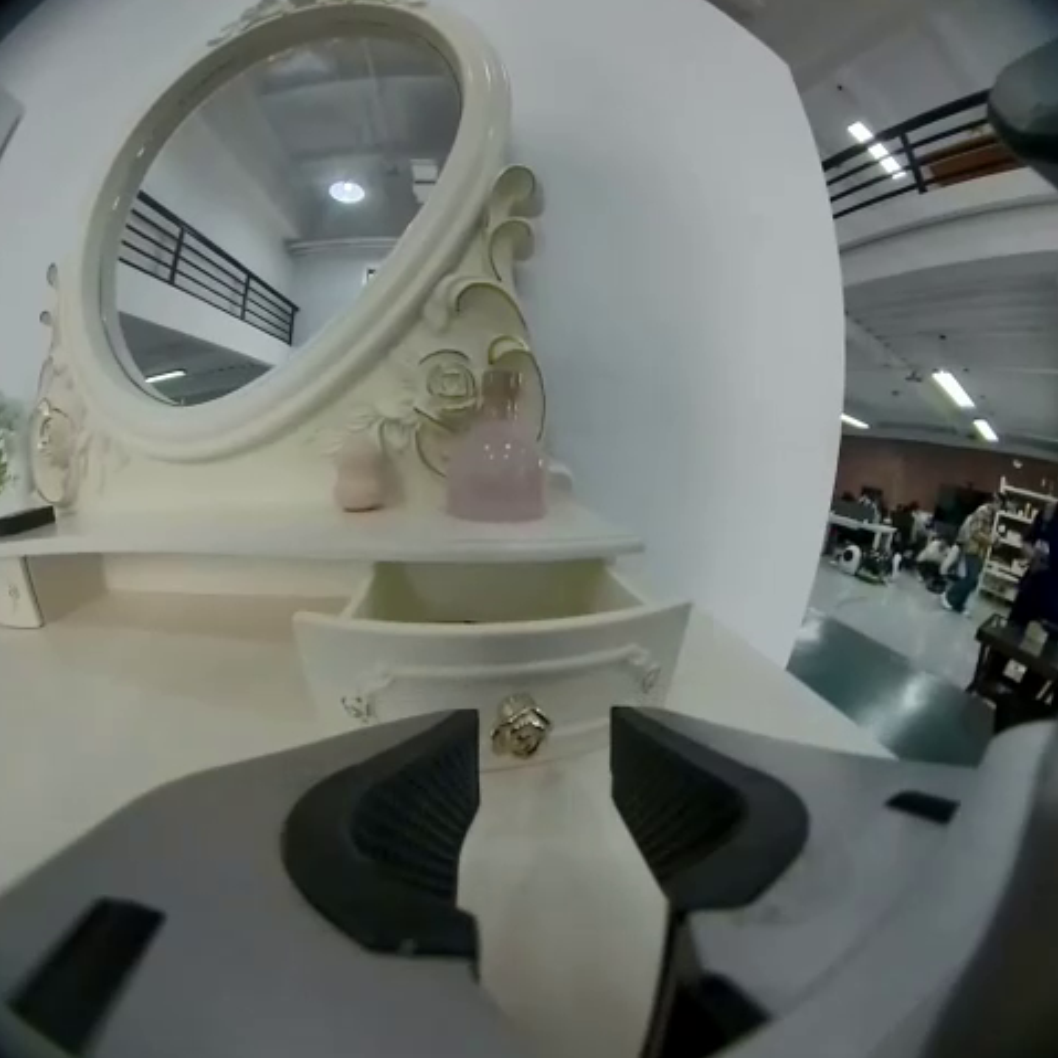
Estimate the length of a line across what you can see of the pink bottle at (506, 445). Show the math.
True span ≈ 5.6 cm
Endpoints: (458, 445), (537, 445)
Span in the image = 537 − 458 = 79 px
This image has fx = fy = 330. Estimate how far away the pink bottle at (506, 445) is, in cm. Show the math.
Depth = focal length × true span ÷ span in the image = 330 × 5.6 ÷ 79 = 23.4 cm
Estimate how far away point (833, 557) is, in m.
4.114
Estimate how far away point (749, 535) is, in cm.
46.2
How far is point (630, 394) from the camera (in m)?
0.366
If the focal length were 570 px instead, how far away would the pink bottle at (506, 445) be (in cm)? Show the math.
Depth = focal length × true span ÷ span in the image = 570 × 5.6 ÷ 79 = 40.4 cm
